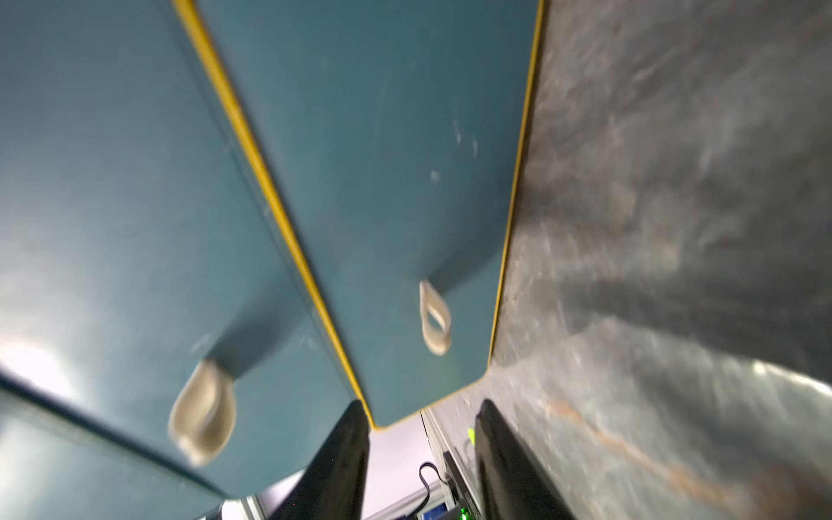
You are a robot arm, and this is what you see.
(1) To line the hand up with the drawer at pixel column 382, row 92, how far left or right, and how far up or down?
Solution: left by 0.009 metres, up by 0.089 metres
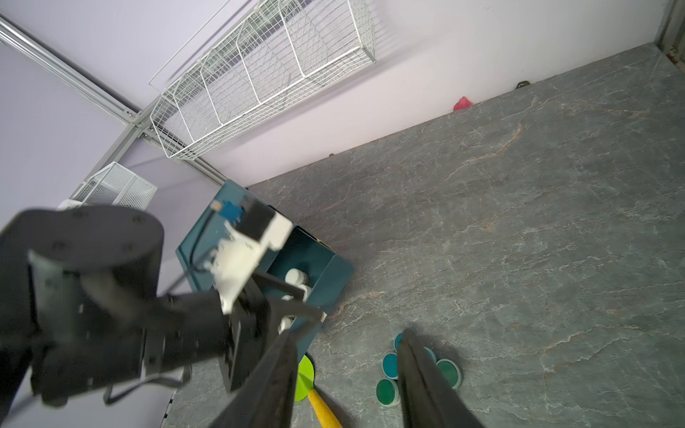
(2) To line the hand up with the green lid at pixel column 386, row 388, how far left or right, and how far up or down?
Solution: right by 0.064 metres, down by 0.315 metres
